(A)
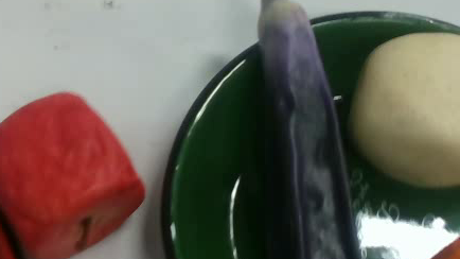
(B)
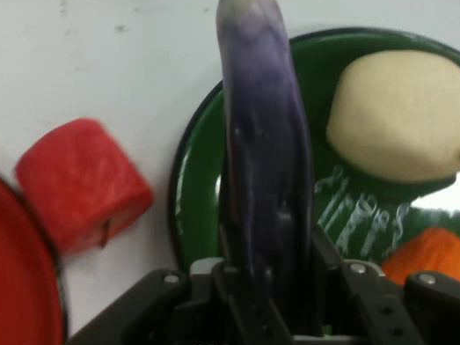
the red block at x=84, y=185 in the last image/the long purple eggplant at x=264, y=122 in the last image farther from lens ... the red block
